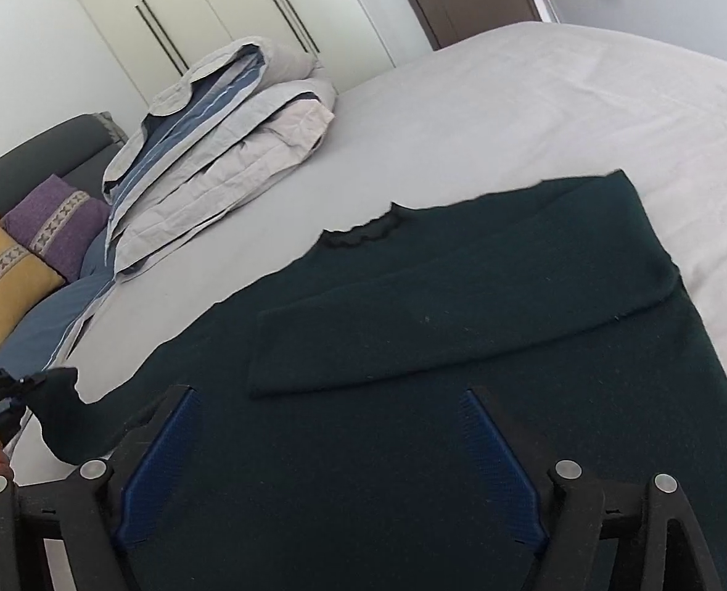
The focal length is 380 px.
Measured from the camera, the spot at pixel (570, 448) is 6.2 inches away.
Measured from the camera, the spot at pixel (513, 18) is 80.8 inches away.
Measured from the camera, the spot at pixel (36, 204) is 39.1 inches away.
Measured from the camera, the spot at pixel (133, 318) is 24.2 inches away.
Measured from the camera, the spot at pixel (587, 99) is 17.0 inches away.
Measured from the camera, the spot at pixel (222, 549) is 7.4 inches away.
